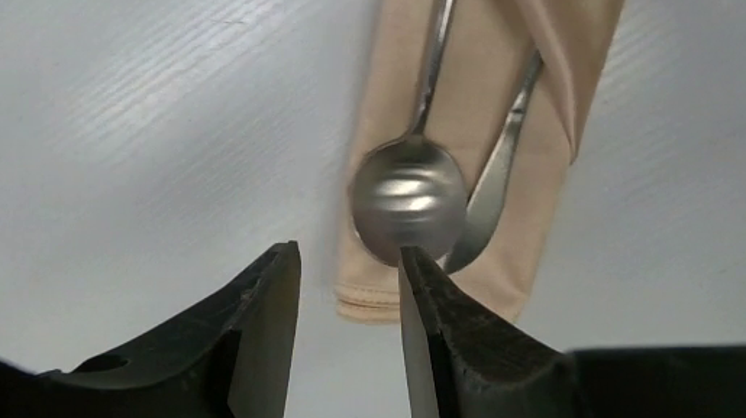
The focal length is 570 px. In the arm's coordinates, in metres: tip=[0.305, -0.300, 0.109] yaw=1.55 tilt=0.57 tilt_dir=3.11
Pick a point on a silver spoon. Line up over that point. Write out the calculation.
Silver spoon: pixel (409, 193)
Going straight down, the gripper lands at: (353, 169)
Gap right in the picture ≈ 0.022 m
Gap up in the picture ≈ -0.008 m
Picture right, in the arm's axes = (cos(yaw), sin(yaw)) = (cos(1.55), sin(1.55)) = (0.021, 1.000)
Picture up, in the arm's axes = (-sin(yaw), cos(yaw)) = (-1.000, 0.021)
Move = gap right × picture right + gap up × picture up = 0.022 × (0.021, 1.000) + (-0.008) × (-1.000, 0.021) = (0.008, 0.022) m
New position = tip + move = (0.305, -0.300) + (0.008, 0.022) = (0.313, -0.278) m
Length of the move = √(0.008² + 0.022²) = 0.023 m
Lined up to begin with (within 0.02 m)? 0.023 ≥ 0.02, so no
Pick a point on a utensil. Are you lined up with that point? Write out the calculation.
Utensil: pixel (485, 206)
Going straight down, the gripper lands at: (353, 169)
Gap right in the picture ≈ 0.053 m
Gap up in the picture ≈ -0.016 m
Picture right, in the arm's axes = (cos(yaw), sin(yaw)) = (cos(1.55), sin(1.55)) = (0.021, 1.000)
Picture up, in the arm's axes = (-sin(yaw), cos(yaw)) = (-1.000, 0.021)
Move = gap right × picture right + gap up × picture up = 0.053 × (0.021, 1.000) + (-0.016) × (-1.000, 0.021) = (0.017, 0.053) m
New position = tip + move = (0.305, -0.300) + (0.017, 0.053) = (0.322, -0.247) m
Length of the move = √(0.017² + 0.053²) = 0.056 m
Lined up (within 0.02 m)? 0.056 ≥ 0.02, so no
